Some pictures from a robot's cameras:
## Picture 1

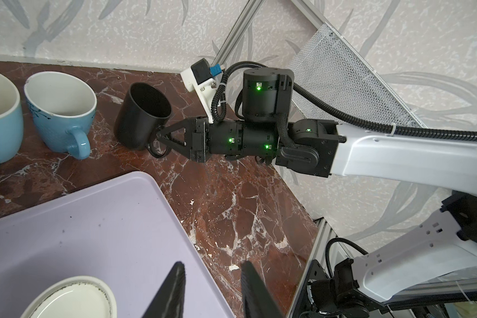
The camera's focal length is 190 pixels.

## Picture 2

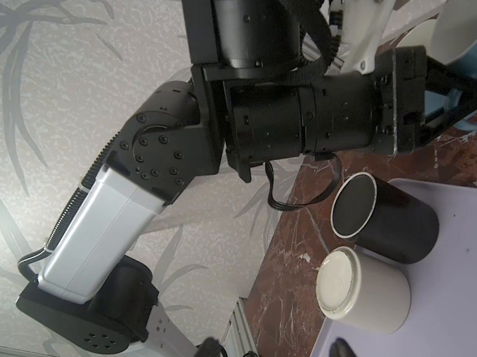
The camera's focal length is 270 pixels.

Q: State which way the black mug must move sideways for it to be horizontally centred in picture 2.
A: Left
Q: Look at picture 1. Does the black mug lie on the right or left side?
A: Left
